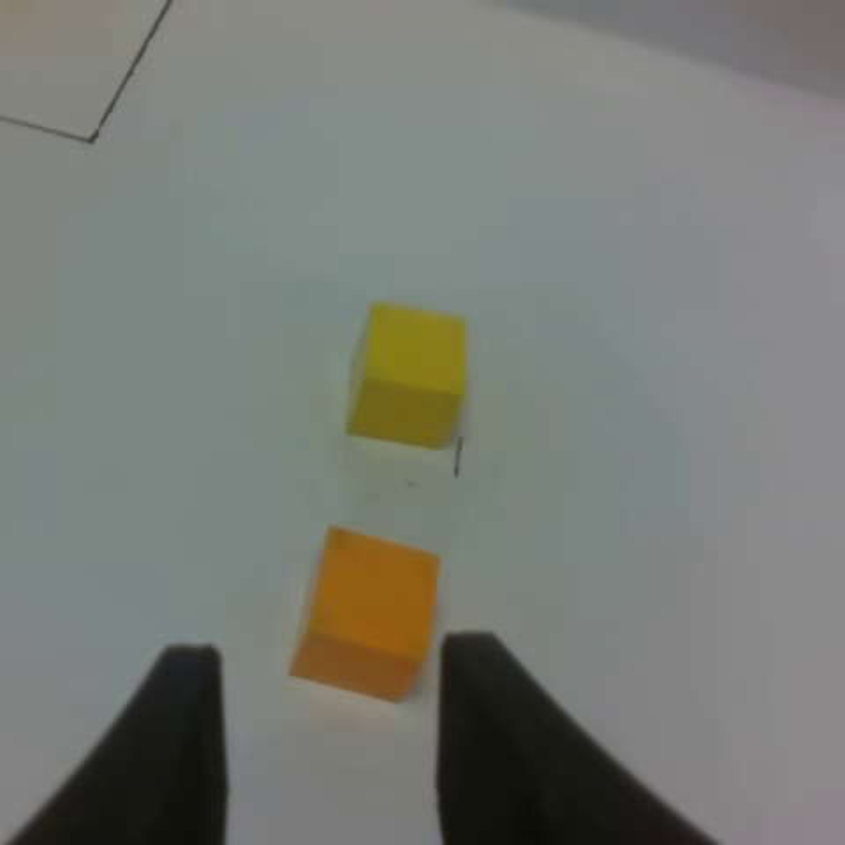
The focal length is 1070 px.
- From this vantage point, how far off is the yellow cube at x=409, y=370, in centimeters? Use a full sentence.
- In camera coordinates, the yellow cube at x=409, y=370 has a depth of 41.8cm.
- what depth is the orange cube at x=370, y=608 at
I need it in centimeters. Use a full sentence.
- The orange cube at x=370, y=608 appears at a camera distance of 35.5cm.
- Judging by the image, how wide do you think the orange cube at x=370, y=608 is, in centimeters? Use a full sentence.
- The width across the orange cube at x=370, y=608 works out to 4.1cm.
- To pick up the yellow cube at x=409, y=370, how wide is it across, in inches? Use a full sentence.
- Edge to edge, the yellow cube at x=409, y=370 spans 1.7in.
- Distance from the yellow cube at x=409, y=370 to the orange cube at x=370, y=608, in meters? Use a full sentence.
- The segment joining the orange cube at x=370, y=608 and the yellow cube at x=409, y=370 has a length of 0.105m.
